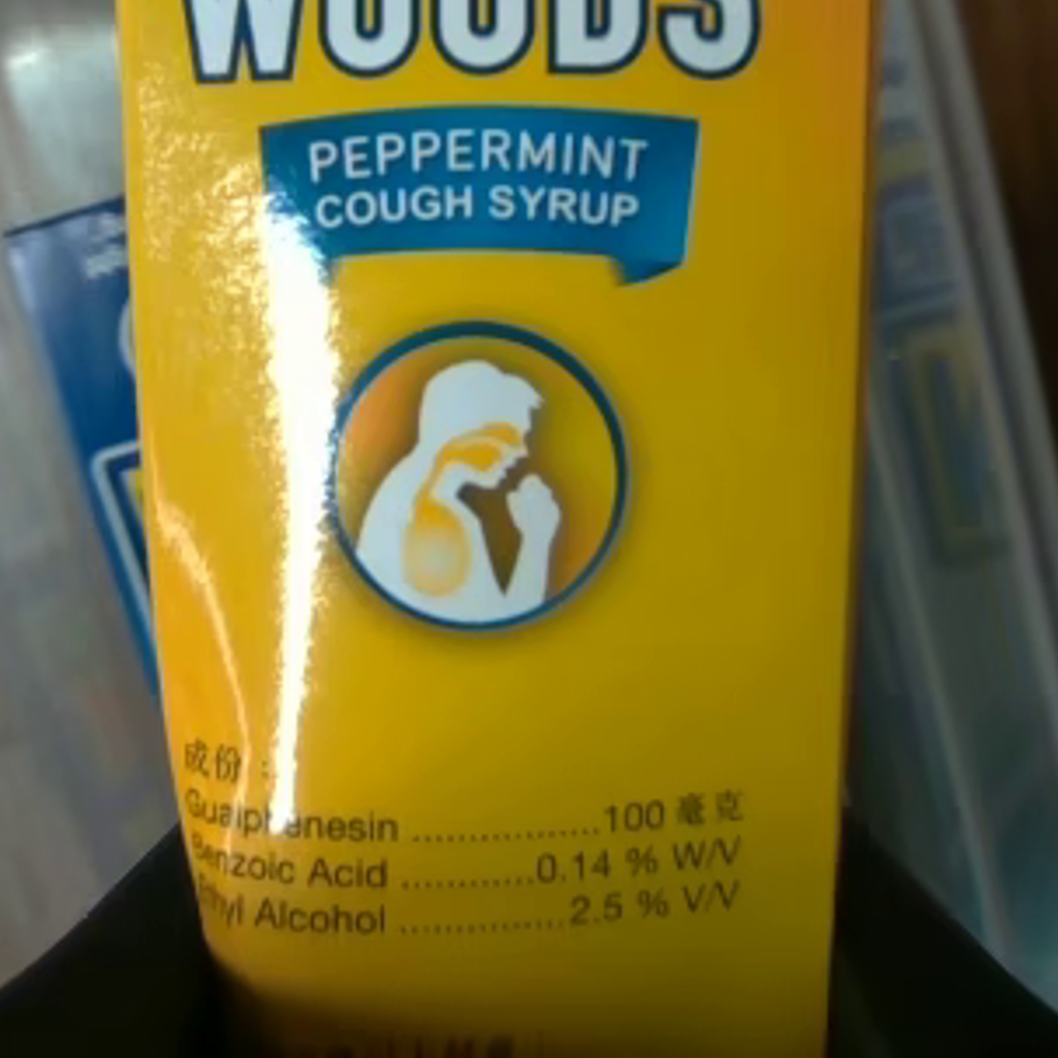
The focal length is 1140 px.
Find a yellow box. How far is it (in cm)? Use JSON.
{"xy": [501, 15], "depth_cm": 5.8}
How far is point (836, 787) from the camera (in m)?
0.061
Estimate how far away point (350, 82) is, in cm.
5.8
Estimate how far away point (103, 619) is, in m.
0.210
